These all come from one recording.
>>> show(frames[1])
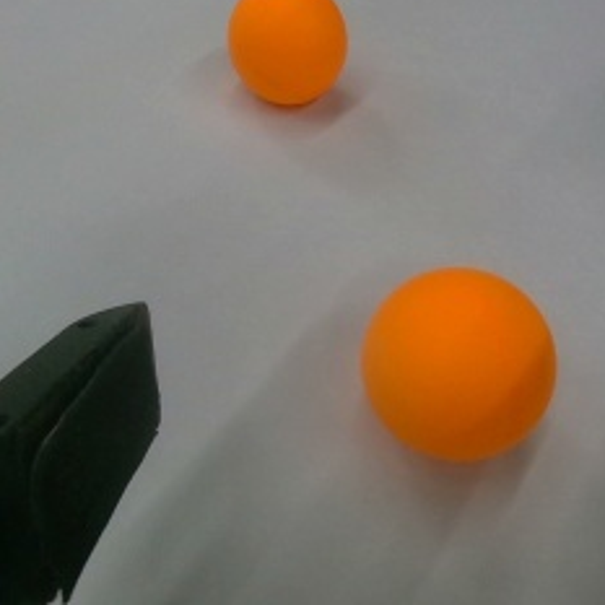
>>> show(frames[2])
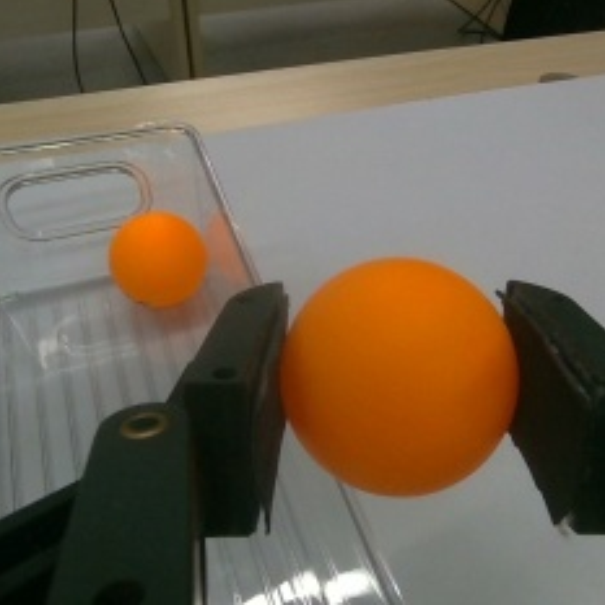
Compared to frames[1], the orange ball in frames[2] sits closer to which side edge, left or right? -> left
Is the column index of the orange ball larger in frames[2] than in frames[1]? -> no
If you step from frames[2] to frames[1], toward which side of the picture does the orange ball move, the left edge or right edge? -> right edge
